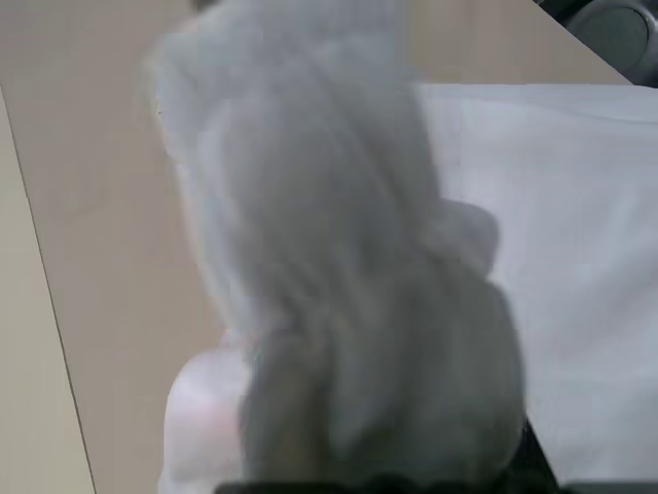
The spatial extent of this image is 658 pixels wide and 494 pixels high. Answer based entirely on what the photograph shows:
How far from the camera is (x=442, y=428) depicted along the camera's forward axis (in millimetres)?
78

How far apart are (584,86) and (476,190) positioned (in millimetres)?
72

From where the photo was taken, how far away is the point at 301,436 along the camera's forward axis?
86mm

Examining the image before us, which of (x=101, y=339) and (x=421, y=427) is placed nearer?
(x=421, y=427)

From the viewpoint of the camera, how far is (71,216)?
0.983 ft

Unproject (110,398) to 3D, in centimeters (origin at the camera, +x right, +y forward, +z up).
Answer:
(-12.3, 22.9, -8.6)

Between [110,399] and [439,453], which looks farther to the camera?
[110,399]

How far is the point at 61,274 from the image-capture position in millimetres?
282

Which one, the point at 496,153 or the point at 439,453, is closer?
the point at 439,453

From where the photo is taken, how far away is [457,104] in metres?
0.20

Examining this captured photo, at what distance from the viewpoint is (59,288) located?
0.28 metres

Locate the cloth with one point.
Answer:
(339, 289)

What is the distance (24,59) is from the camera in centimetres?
39.1

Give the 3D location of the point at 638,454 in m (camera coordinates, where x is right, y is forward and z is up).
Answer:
(0.118, 0.149, -0.078)

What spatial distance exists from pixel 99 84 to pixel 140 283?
0.667ft

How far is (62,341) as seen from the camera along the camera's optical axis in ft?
0.86

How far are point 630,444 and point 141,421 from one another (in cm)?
22.6

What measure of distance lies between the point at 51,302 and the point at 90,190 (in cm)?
8.5
